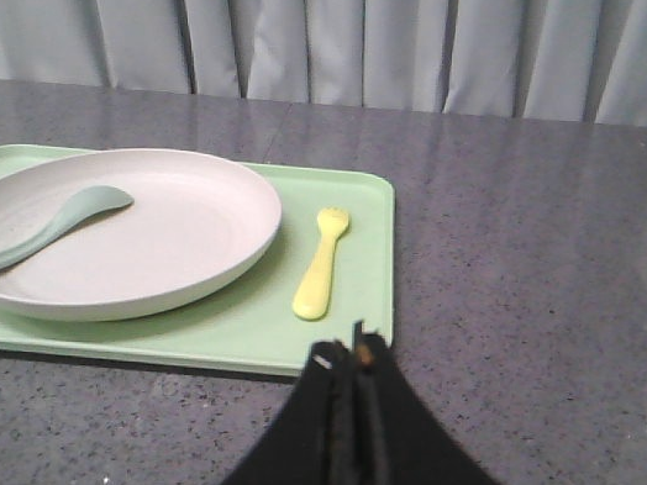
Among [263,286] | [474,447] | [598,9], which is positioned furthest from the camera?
[598,9]

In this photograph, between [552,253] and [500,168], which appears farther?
[500,168]

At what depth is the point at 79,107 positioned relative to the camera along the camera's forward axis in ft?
2.366

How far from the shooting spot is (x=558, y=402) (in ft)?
1.095

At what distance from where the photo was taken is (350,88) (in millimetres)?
766

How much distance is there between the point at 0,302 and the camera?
1.159 ft

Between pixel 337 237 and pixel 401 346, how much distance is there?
0.129m

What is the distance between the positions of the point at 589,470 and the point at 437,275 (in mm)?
171

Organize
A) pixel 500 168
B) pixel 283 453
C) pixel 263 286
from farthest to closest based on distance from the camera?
pixel 500 168 > pixel 263 286 > pixel 283 453

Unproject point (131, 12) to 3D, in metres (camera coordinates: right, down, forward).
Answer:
(-0.233, -0.280, 0.740)

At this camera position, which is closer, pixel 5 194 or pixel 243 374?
pixel 243 374

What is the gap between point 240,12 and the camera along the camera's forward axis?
744 millimetres

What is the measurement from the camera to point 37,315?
35.0cm

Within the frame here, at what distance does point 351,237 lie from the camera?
0.477 meters

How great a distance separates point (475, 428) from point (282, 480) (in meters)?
0.268

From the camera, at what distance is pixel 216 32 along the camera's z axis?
747mm

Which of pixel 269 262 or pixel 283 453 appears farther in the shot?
pixel 269 262

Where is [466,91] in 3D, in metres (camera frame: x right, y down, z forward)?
(0.176, -0.186, 0.742)

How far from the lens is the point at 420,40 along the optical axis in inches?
28.43

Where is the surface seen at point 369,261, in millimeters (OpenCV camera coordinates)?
(34, 14, 449)

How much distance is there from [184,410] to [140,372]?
42 mm

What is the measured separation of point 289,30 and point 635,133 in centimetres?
43.3

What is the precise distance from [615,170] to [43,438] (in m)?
0.560
